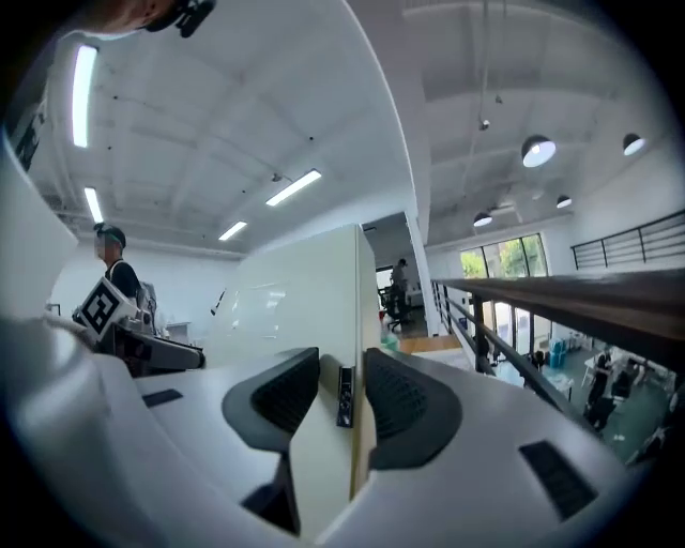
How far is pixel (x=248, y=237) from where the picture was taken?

4.86 metres

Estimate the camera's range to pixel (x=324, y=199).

3.58 metres

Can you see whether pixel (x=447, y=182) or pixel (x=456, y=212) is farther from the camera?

Pixel (x=456, y=212)

